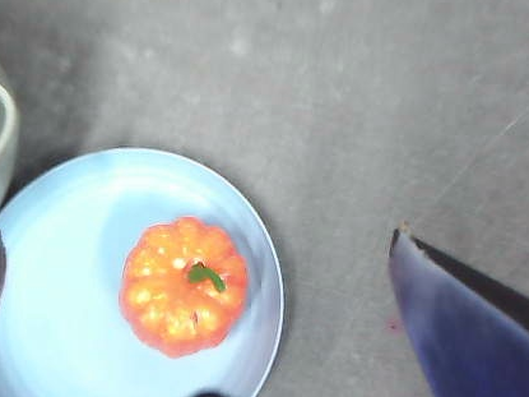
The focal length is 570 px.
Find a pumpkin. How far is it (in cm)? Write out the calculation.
Location: (184, 284)
Opposite edges: (153, 348), (214, 226)
Size in the image = sqrt((214 - 153)^2 + (348 - 226)^2) = 136 px
Actual size ≈ 7.9 cm
Depth = focal length * actual size / size in the image = 570 * 7.9 / 136 = 33.1 cm
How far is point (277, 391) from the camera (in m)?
0.360
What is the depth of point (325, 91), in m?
0.465
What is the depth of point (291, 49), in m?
0.485
